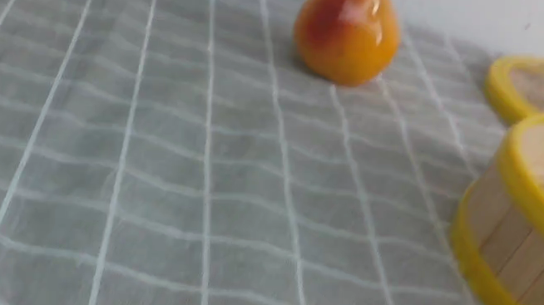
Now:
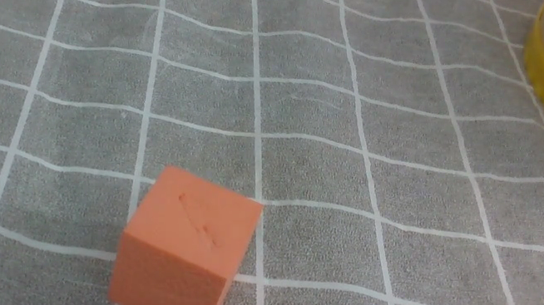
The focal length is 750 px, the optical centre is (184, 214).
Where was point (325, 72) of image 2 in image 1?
[269, 236]
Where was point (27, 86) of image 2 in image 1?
out of view
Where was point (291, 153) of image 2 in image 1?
out of view
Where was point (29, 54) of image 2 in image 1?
out of view
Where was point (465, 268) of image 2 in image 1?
out of view
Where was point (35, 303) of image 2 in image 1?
out of view
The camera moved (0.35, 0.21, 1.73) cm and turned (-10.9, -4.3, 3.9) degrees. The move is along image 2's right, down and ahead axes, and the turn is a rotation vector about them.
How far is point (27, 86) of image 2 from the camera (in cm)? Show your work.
Match in image 1: out of view, so can't triangulate
Estimated depth ≈ 31.7 cm
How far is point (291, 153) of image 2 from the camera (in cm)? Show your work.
Match in image 1: out of view, so can't triangulate
Estimated depth ≈ 31.8 cm
